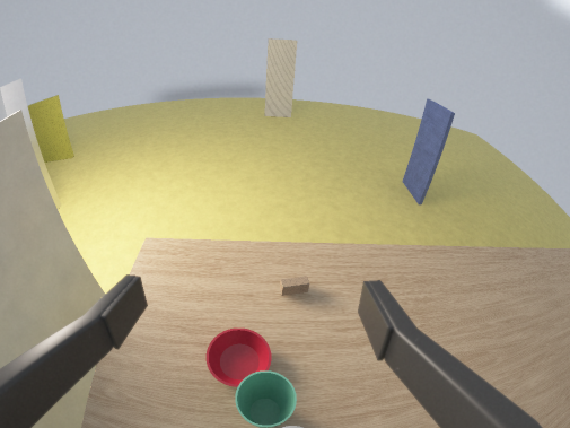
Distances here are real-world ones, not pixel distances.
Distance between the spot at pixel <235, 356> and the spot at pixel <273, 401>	0.094 m
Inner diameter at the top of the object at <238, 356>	0.090 m
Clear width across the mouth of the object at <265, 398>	0.064 m
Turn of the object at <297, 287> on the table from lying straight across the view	13 degrees
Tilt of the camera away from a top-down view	53 degrees
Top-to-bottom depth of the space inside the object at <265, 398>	0.095 m
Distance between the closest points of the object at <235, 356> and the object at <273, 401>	0.014 m
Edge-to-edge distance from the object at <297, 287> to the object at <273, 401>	0.185 m
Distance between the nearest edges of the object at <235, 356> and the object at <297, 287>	0.099 m
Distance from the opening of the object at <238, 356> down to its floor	0.023 m
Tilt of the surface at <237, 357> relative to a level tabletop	0 degrees
